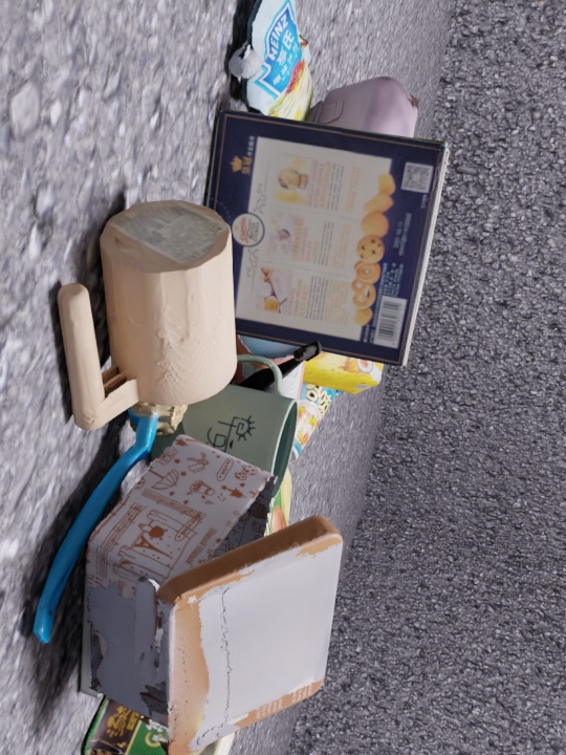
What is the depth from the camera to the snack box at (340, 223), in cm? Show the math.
Edges: (205, 203), (433, 238)
True size parallel to the image plane ≈ 18.7 cm
Apparent size = √((433 − 205)² + (238 − 203)²) = 231 px
Focal length ≈ 960 px
Distance from the camera = focal length × true size ÷ apparent size = 960 × 18.7 ÷ 231 = 77.7 cm
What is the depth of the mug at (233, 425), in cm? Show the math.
Edges: (155, 439), (282, 482)
True size parallel to the image plane ≈ 11.0 cm
Apparent size = √((282 − 155)² + (482 − 439)²) = 134 px
Distance from the camera = focal length × true size ÷ apparent size = 960 × 11.0 ÷ 134 = 78.8 cm
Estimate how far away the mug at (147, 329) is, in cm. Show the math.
Edges: (163, 200), (165, 409)
True size parallel to the image plane ≈ 13.0 cm
Apparent size = √((165 − 163)² + (409 − 200)²) = 209 px
Distance from the camera = focal length × true size ÷ apparent size = 960 × 13.0 ÷ 209 = 59.7 cm
